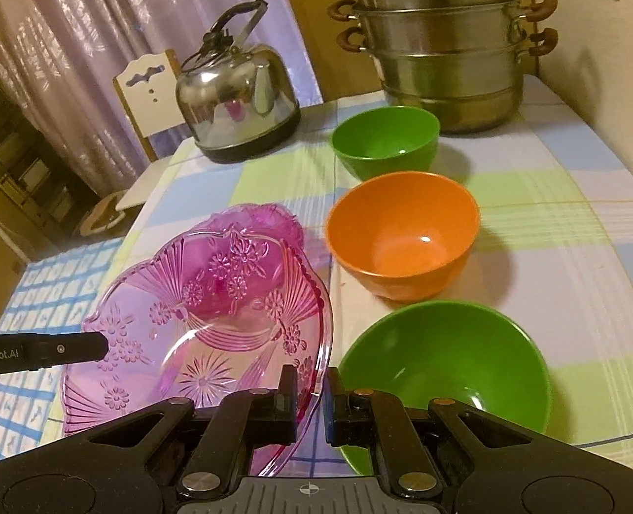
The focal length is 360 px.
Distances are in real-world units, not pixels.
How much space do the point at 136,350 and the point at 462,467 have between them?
0.197m

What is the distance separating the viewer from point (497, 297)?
334 mm

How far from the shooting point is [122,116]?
1.645 meters

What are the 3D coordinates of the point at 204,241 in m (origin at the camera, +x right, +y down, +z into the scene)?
(-0.066, -0.010, 0.211)

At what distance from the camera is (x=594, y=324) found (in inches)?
10.89

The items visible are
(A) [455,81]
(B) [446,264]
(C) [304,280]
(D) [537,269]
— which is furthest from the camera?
(A) [455,81]

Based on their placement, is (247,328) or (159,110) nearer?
(247,328)

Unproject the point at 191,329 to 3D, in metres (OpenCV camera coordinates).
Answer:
(-0.075, 0.043, 0.208)

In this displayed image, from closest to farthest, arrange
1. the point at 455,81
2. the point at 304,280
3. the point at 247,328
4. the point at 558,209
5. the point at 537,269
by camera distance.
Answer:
the point at 304,280 < the point at 247,328 < the point at 537,269 < the point at 558,209 < the point at 455,81

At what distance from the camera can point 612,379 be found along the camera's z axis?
0.235 meters

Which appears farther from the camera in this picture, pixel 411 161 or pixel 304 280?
pixel 411 161

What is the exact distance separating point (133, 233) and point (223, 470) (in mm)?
651

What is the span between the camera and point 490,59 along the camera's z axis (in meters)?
0.434

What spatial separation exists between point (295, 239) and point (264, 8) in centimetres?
44.5

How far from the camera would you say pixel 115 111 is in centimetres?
163.0

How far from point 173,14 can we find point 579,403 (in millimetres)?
1844

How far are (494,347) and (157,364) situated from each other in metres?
0.230

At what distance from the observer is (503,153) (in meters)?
0.489

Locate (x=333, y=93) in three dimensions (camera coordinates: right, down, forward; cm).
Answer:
(3.9, -36.3, 76.3)

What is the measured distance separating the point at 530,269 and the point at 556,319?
6.7cm

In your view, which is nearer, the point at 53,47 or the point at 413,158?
the point at 413,158

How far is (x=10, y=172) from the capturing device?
5.131 ft

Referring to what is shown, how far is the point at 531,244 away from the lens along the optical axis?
1.199ft
